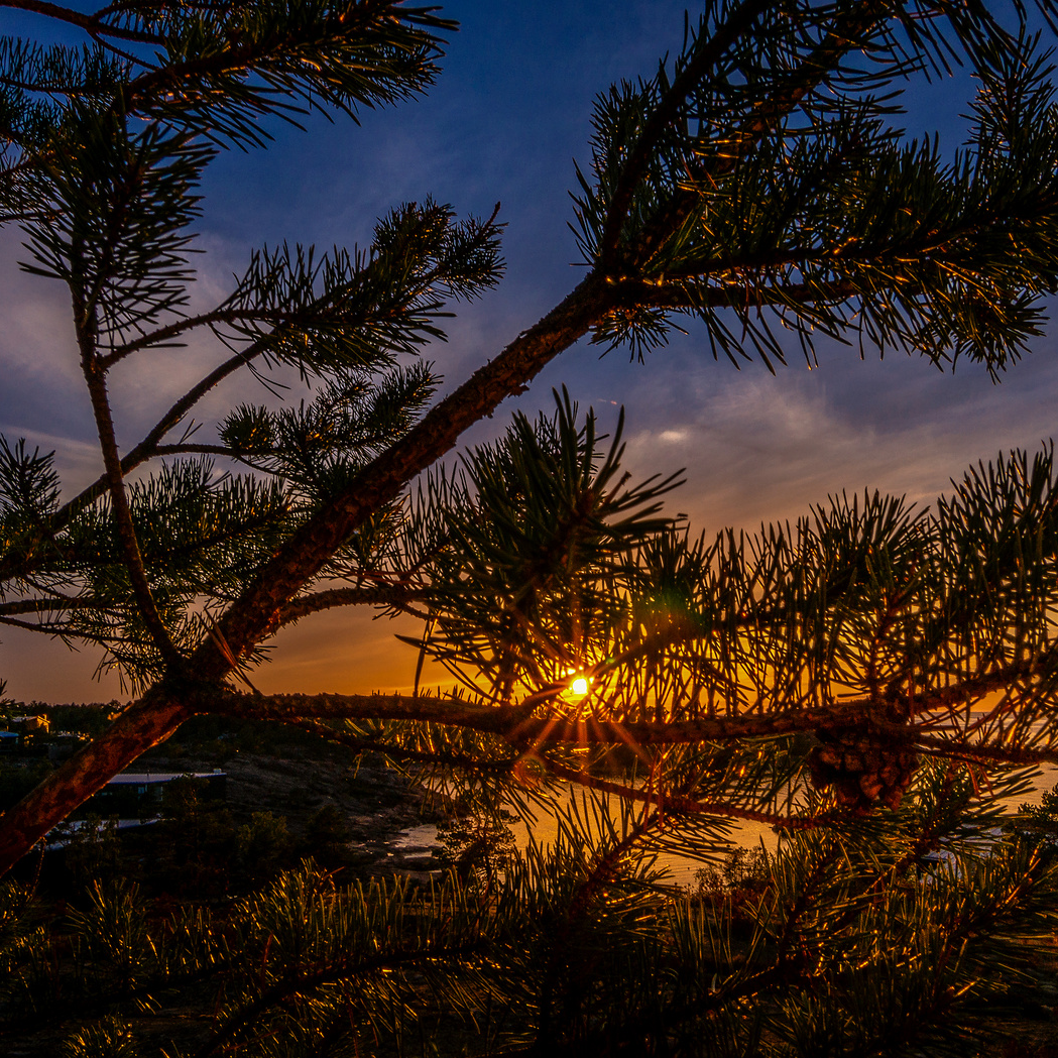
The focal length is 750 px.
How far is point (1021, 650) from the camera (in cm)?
30.4
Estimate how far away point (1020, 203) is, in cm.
33.5
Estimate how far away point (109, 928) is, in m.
0.376
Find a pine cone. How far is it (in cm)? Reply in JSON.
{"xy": [862, 768], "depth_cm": 31.2}
